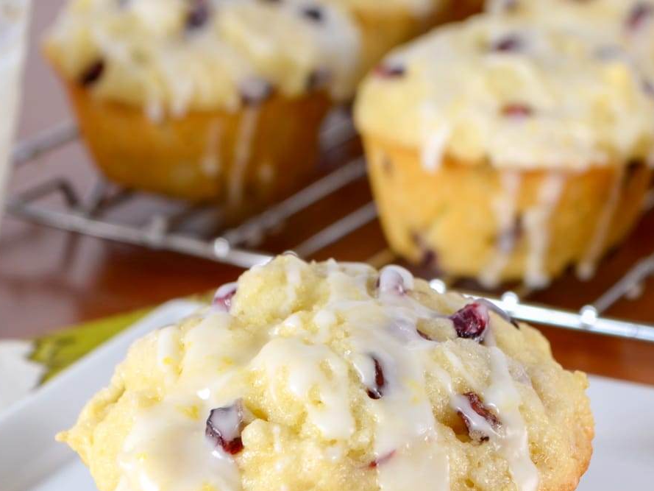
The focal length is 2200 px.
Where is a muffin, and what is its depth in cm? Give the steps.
Location: (343, 458)
Edge pixels: (65, 439), (583, 472)
Size in pixels = √((583 − 65)² + (472 − 439)²) = 519 px
Real size ≈ 8.5 cm
Distance = focal length × real size / size in pixels = 2200 × 8.5 / 519 = 36.0 cm
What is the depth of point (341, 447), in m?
0.351
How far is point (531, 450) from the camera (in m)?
0.366
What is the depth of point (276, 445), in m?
0.352
